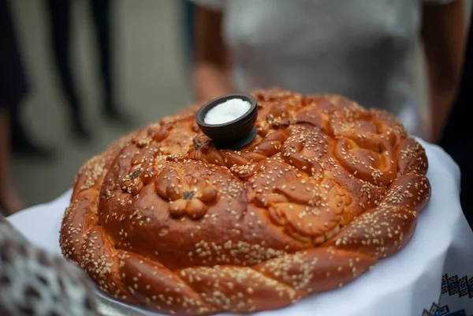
Input: How far into the scene is the small black bowl, counting from the camera, in mm? Just the number.
Output: 811
Input: How far is point [456, 122] from the small black bowl at [231, 128], in mm? Just the number.
Output: 285
Input: What's the length of the vector from point [230, 261] to point [452, 44], in mm? Just the number.
Output: 616
Input: whats closer to the camera point [230, 261] or point [456, 122]
Output: point [230, 261]
Input: Need to know the nearer one: point [343, 136] or point [452, 44].
Output: point [343, 136]
